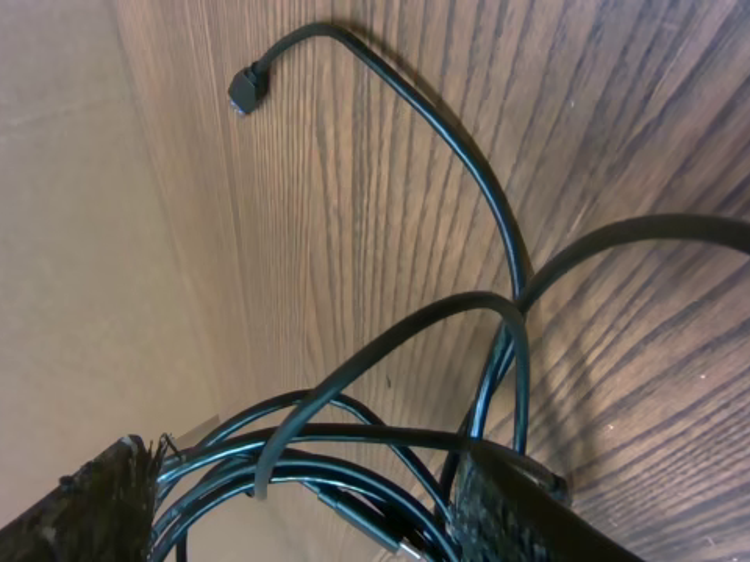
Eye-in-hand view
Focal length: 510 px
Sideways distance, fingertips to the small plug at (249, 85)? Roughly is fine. left 3cm
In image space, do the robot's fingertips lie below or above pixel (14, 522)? above
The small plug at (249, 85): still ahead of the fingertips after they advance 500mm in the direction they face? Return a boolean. false
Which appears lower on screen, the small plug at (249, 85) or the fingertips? the fingertips
